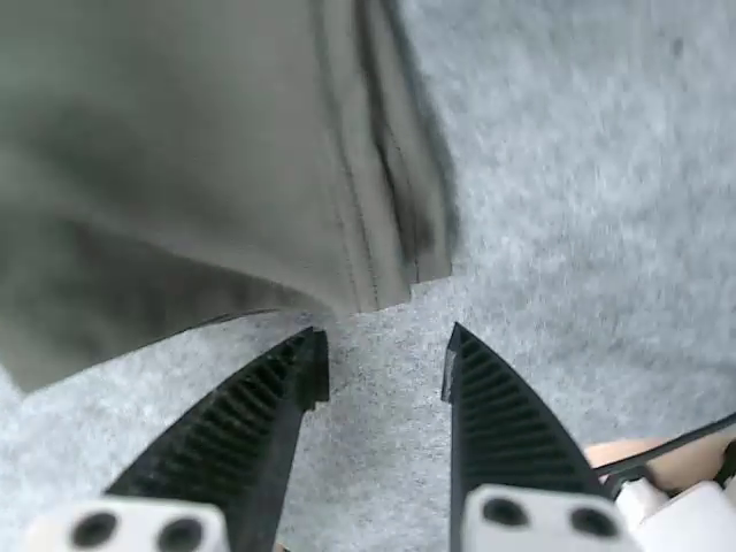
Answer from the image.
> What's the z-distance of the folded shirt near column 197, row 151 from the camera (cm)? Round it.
18
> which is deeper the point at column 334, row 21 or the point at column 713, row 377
point at column 713, row 377
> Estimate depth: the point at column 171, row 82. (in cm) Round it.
18
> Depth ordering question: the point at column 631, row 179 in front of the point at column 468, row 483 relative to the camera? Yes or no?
no
